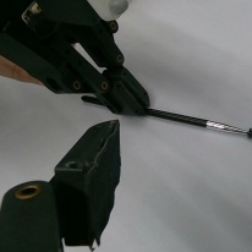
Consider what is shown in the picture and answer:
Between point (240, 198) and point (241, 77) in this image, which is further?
point (241, 77)

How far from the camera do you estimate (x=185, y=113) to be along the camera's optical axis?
20.8 cm

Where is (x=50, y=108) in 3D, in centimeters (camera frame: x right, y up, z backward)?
(-6.7, 1.7, -25.8)

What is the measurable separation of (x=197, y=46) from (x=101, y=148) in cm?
19.7

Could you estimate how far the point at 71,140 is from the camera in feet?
0.752

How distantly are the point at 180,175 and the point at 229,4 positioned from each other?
0.636 ft

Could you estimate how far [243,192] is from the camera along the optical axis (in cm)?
16.3

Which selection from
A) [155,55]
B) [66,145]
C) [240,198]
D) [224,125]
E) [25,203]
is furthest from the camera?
[155,55]

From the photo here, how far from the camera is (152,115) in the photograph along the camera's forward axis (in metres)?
0.216

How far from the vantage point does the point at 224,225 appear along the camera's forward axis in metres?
0.157

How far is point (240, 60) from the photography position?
0.219m

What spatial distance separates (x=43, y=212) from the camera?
0.062 m

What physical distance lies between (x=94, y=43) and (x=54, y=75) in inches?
1.67

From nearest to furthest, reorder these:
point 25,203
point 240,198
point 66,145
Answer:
point 25,203
point 240,198
point 66,145

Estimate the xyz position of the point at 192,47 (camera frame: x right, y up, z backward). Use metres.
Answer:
(0.063, 0.075, -0.244)

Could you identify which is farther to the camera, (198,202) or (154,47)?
(154,47)

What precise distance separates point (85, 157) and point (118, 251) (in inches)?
4.61

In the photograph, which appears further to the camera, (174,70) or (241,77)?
(174,70)

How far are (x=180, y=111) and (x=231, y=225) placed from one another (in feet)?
0.306

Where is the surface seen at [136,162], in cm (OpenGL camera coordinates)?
(0.8, -2.7, -19.9)

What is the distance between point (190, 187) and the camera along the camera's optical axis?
176 mm

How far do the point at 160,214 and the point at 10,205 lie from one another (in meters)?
0.125

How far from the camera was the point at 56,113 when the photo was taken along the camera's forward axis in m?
0.251
